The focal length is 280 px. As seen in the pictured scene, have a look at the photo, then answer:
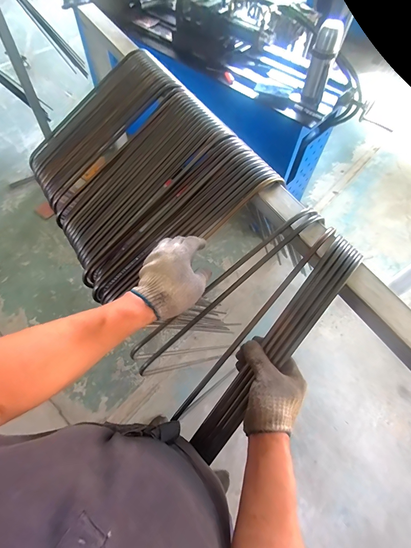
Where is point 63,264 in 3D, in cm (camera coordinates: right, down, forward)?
(-87.8, -5.9, 176.0)

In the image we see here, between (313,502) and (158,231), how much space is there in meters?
1.43

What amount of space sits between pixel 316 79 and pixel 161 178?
982 millimetres

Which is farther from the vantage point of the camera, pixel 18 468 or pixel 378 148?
pixel 378 148

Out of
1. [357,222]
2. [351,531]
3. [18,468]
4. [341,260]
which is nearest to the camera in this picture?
[18,468]

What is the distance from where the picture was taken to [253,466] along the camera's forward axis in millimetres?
385

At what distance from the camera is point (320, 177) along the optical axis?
7.339 ft

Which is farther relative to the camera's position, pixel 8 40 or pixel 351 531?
pixel 8 40

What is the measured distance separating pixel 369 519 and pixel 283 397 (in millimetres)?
1513

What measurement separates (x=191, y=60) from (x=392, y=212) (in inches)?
67.09

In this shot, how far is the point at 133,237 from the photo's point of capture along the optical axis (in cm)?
60.6

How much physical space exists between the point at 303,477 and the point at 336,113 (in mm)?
1809

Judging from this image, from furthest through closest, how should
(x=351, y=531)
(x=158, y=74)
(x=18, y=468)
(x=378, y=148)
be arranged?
(x=378, y=148)
(x=351, y=531)
(x=158, y=74)
(x=18, y=468)

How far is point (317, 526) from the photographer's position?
1.24 m

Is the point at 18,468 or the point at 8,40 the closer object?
the point at 18,468

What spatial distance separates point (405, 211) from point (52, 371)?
246.3 cm

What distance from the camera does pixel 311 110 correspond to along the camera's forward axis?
3.999 feet

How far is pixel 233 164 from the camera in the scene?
1.819 ft

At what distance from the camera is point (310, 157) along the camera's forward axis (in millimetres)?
1618

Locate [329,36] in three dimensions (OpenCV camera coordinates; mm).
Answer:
(460, -877, 1050)

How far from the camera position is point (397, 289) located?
1670mm

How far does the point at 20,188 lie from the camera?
203.1 cm

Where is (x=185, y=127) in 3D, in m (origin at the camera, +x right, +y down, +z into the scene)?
(-0.044, -0.318, 0.616)
